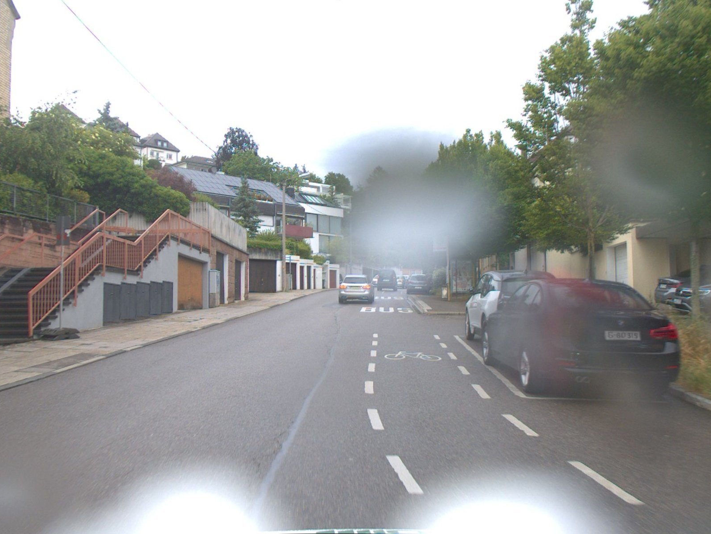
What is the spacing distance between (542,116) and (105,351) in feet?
39.9

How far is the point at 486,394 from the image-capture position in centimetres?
910

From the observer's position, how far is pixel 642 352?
8.00 m

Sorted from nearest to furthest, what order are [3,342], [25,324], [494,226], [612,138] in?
[612,138], [3,342], [25,324], [494,226]

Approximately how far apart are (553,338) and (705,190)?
5219 millimetres

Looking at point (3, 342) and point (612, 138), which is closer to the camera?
point (612, 138)

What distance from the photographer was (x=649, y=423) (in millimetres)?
7587

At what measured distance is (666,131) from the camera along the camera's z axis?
1033 cm

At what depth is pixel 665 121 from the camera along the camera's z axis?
412 inches

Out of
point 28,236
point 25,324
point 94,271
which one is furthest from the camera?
point 28,236

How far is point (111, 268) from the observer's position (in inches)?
888

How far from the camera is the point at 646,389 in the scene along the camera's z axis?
8.33 m

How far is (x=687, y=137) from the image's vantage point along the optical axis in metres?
10.6

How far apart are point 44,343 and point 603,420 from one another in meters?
11.8

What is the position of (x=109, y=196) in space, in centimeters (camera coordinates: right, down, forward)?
(-1092, -300, 3146)

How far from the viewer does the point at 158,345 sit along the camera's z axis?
15.8m

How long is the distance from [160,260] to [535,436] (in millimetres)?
19114

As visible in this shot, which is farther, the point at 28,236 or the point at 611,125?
the point at 28,236

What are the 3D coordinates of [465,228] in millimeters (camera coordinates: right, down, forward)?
(4846, -1612, 31938)

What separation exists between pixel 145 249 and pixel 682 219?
53.7 feet

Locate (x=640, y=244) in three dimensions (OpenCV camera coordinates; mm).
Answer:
(9569, -731, 24388)

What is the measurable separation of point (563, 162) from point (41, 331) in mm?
12720
